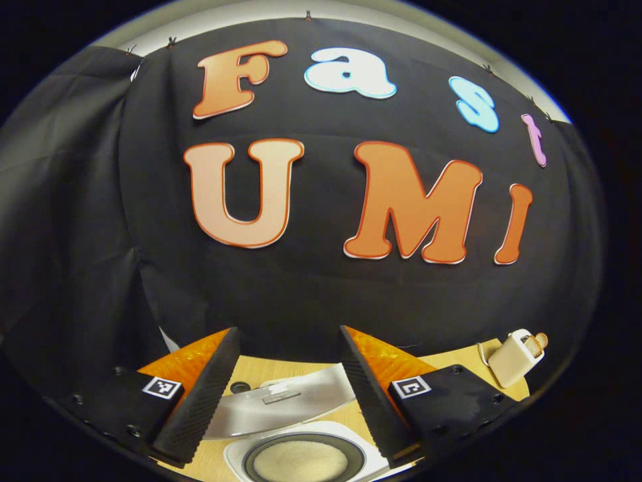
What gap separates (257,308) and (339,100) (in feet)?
2.244

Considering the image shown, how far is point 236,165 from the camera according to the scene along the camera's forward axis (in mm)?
462

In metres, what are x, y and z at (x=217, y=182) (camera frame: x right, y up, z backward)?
(-0.255, 0.171, -0.476)

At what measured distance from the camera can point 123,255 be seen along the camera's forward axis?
1.521 feet

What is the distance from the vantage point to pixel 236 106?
16.19 inches

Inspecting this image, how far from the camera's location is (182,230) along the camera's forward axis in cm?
53.5

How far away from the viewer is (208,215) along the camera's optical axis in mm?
506

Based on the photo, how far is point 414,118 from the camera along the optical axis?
0.416 m

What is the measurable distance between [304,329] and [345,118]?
2.193ft

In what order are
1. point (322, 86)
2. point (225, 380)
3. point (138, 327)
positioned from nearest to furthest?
point (225, 380)
point (322, 86)
point (138, 327)

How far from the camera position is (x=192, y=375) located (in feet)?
0.231

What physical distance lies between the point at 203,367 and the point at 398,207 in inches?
19.47

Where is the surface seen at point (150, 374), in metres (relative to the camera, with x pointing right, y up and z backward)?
(-0.080, -0.076, -0.059)

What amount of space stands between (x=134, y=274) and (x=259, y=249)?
46.6 cm

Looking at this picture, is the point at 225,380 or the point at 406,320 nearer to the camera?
the point at 225,380

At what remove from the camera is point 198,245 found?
54.6 centimetres

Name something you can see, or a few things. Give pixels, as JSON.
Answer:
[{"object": "open rice cooker", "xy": [300, 462]}]

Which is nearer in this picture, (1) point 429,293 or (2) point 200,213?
(2) point 200,213
